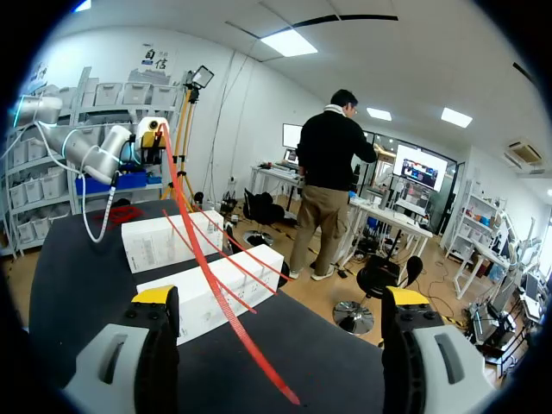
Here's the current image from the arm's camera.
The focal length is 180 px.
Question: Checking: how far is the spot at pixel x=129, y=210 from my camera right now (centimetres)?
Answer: 57.1 centimetres.

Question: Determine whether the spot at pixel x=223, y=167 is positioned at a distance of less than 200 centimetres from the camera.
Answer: No.

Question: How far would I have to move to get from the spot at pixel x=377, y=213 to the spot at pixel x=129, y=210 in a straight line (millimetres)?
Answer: 1766 millimetres.

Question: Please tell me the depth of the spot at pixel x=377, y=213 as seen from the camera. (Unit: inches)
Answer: 58.5 inches.

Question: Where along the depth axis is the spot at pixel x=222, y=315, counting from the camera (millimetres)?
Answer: 273 millimetres.

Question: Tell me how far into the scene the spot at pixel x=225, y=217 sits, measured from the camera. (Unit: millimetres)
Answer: 2493 millimetres.

